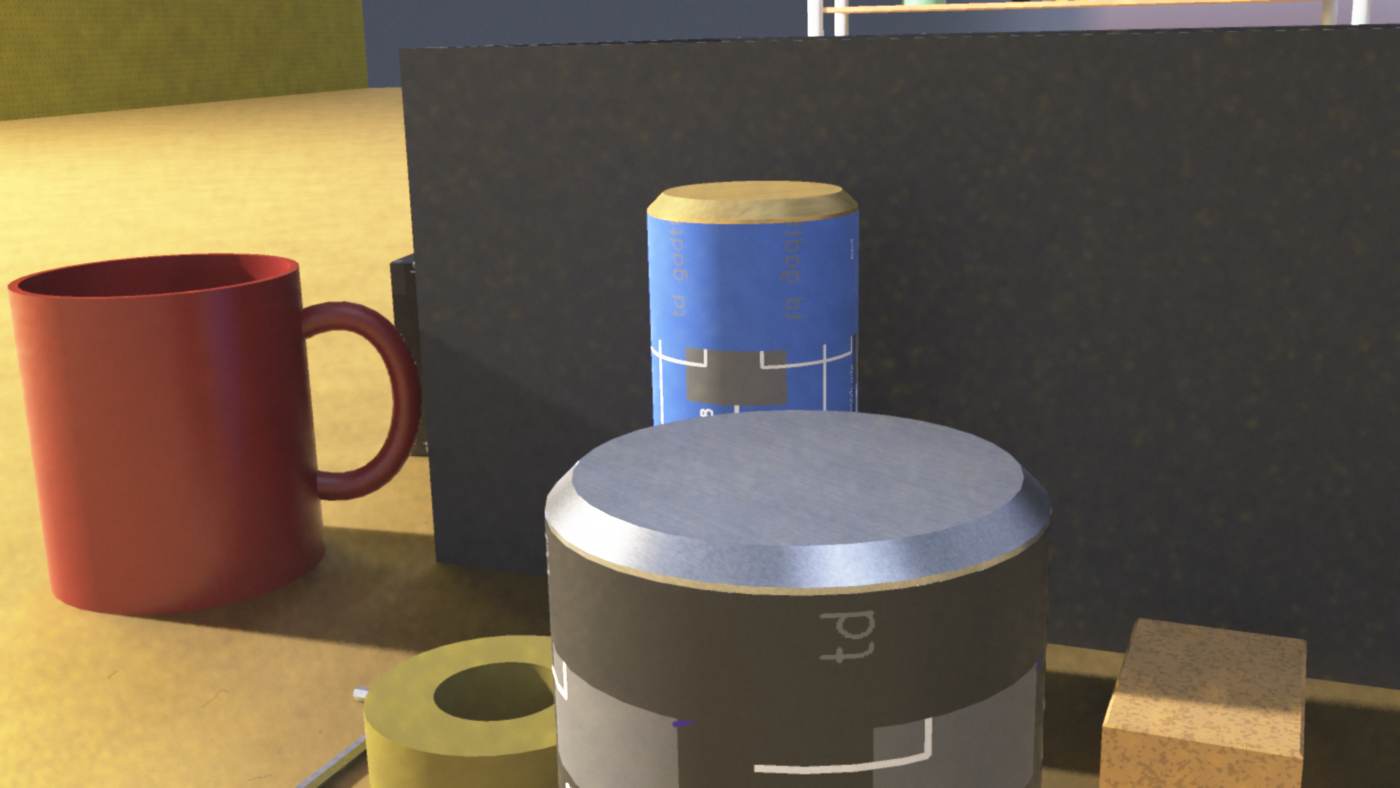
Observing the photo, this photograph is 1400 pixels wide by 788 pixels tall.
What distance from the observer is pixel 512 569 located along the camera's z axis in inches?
18.62

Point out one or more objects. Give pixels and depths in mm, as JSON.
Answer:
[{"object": "box", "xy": [1205, 710], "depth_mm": 321}, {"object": "mug", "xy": [186, 426], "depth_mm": 434}]

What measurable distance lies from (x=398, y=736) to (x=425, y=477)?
0.26m

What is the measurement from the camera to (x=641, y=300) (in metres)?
0.43

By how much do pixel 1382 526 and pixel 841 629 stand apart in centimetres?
24.8

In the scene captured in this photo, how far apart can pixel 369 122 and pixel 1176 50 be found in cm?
290.1

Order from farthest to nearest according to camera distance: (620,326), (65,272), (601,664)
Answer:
(65,272)
(620,326)
(601,664)

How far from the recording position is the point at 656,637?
18.3cm

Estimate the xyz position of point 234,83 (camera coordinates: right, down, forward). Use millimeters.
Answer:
(-1470, -980, 4483)

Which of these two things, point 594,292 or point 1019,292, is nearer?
point 1019,292

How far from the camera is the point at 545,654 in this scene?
0.36 meters

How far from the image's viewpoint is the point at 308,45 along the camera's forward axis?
16.106ft

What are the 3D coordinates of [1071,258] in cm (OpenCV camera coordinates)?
(10.0, -3.6, 38.1)

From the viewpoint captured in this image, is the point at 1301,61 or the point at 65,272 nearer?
the point at 1301,61

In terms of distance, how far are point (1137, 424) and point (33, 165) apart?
213.7 centimetres

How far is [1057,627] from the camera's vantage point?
407mm

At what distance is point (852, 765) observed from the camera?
0.18 metres

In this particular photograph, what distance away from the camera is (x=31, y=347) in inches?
17.05
